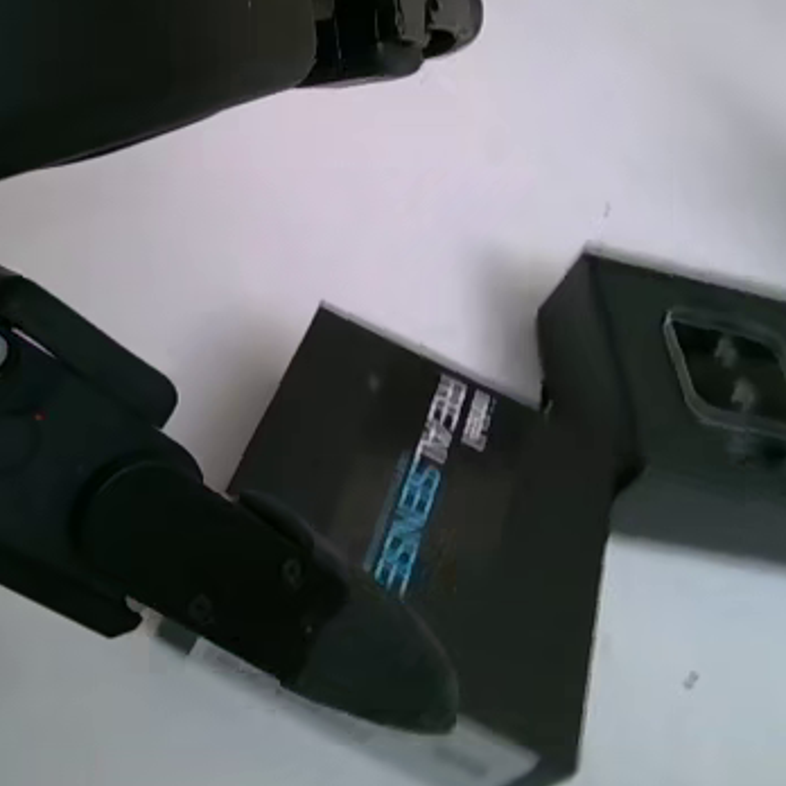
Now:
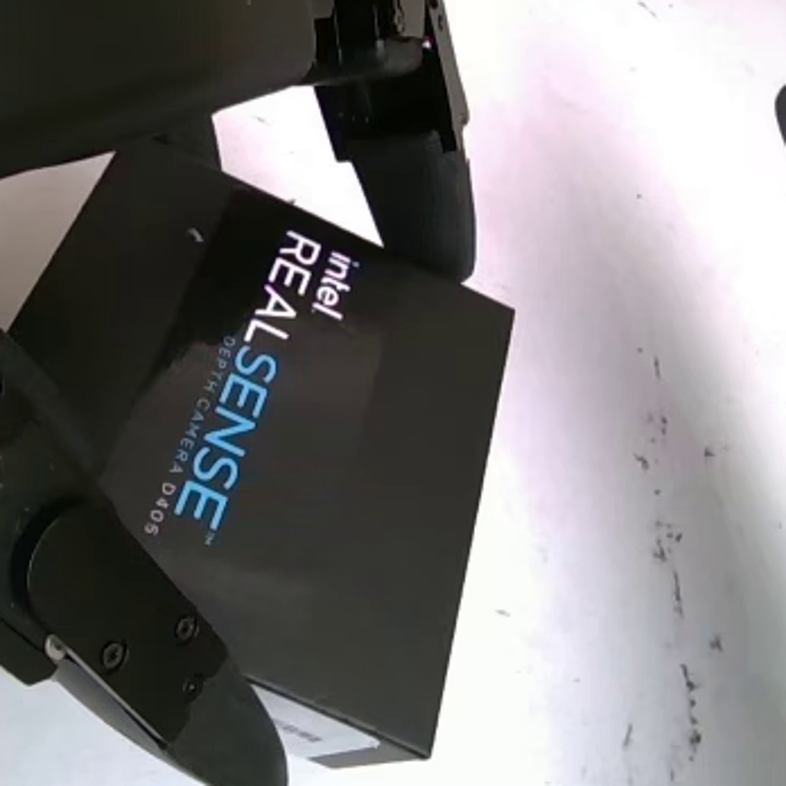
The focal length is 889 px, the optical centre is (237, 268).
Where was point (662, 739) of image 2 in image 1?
out of view
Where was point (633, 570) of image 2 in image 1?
out of view
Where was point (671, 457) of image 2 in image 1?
out of view
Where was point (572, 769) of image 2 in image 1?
out of view
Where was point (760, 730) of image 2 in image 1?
out of view
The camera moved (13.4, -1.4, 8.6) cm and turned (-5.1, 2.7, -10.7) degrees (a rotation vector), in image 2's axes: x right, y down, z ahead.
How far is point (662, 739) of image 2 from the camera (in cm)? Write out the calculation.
Match in image 1: out of view, so can't triangulate
Depth ≈ 22.9 cm
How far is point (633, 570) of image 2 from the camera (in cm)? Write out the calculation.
Match in image 1: out of view, so can't triangulate
Depth ≈ 25.0 cm
